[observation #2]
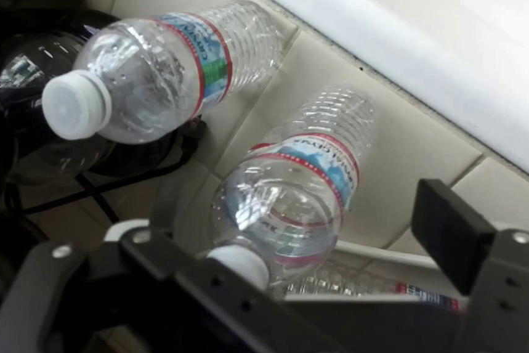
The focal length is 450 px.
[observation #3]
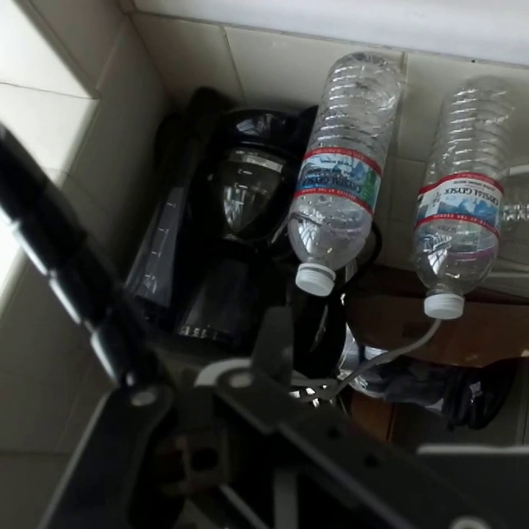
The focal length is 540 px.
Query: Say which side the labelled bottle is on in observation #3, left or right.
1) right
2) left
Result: 1
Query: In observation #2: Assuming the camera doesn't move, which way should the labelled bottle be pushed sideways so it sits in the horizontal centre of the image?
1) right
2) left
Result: 1
